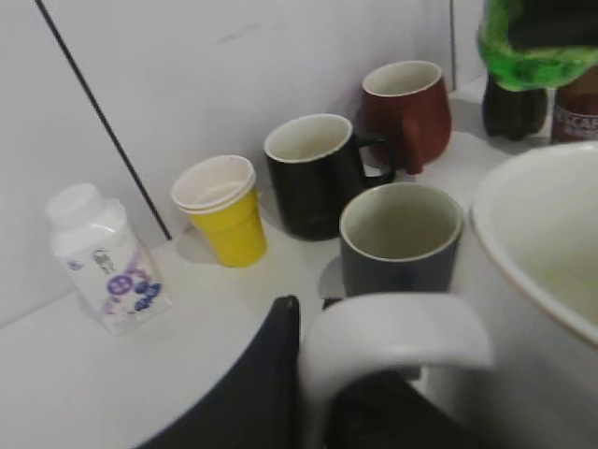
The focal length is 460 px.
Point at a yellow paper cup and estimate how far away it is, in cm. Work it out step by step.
Location: (229, 222)
Opposite edges: (198, 163), (265, 251)
Size in the image = √((265 - 198)² + (251 - 163)²) = 111 px
Actual size ≈ 10.1 cm
Depth = focal length · actual size / size in the image = 460 · 10.1 / 111 = 41.9 cm
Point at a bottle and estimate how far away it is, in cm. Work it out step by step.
Location: (96, 247)
Opposite edges: (66, 188), (137, 323)
Size in the image = √((137 - 66)² + (323 - 188)²) = 153 px
Actual size ≈ 12.5 cm
Depth = focal length · actual size / size in the image = 460 · 12.5 / 153 = 37.6 cm
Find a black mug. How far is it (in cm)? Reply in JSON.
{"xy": [308, 168], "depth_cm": 38.4}
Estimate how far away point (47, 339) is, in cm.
40.7
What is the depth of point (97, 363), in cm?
37.2
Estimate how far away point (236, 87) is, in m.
0.449
